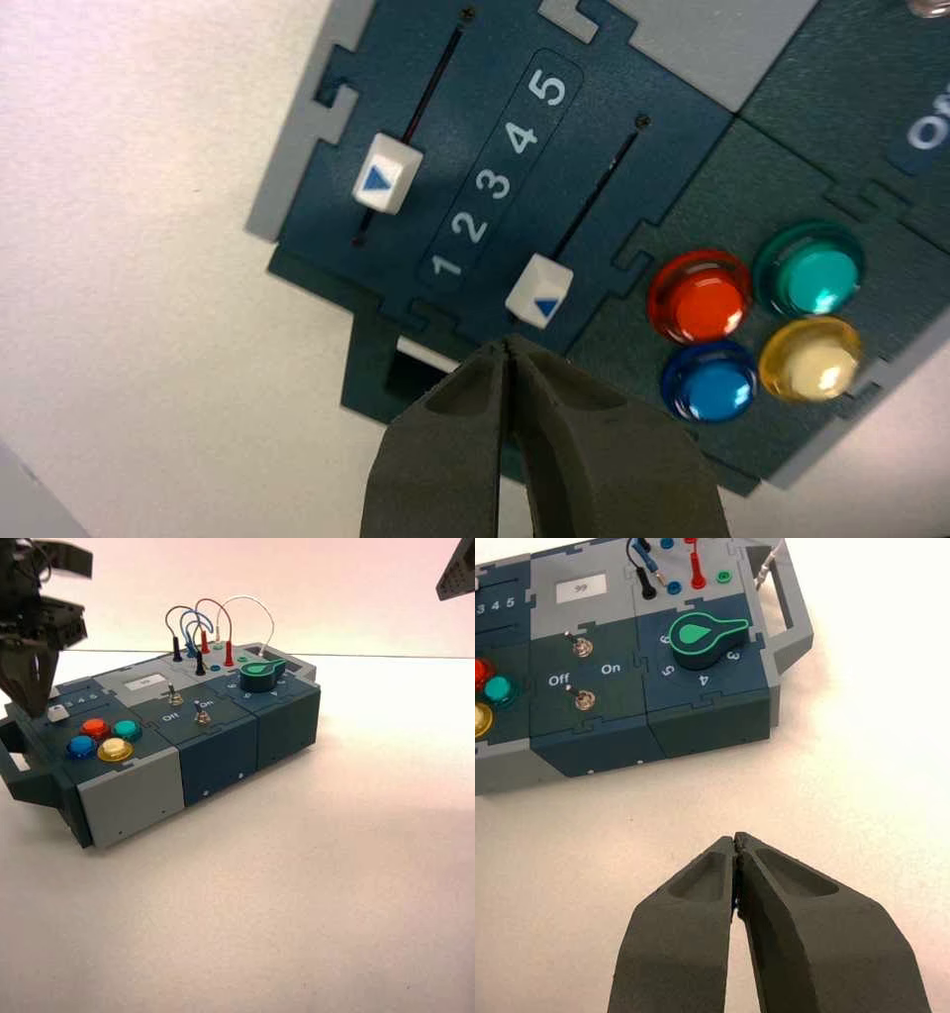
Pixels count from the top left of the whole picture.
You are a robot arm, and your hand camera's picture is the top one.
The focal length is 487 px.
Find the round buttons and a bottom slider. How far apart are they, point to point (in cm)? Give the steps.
Round buttons: at (701, 298), depth ~ 14.9 cm
Bottom slider: at (539, 288), depth ~ 14.1 cm
Offset in the image plane ~ 5.1 cm
Depth offset = 14.9 - 14.1 = 0.8 cm
Total distance = sqrt(offset in the image plane**2 + depth offset**2) = sqrt(5.1**2 + 0.8**2) = 5.2 cm
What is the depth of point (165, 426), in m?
0.29
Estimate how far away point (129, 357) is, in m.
0.27
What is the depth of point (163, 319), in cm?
26.3
